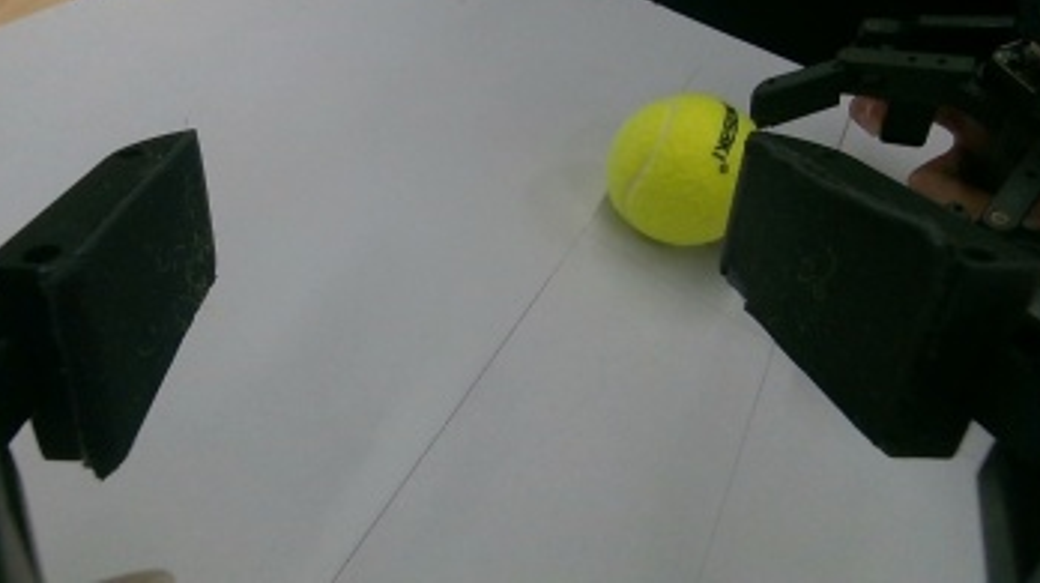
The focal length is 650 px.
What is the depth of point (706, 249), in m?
0.31
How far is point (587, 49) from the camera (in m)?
0.41
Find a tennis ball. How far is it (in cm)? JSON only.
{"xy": [679, 168], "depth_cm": 26.0}
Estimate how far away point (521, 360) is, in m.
0.25
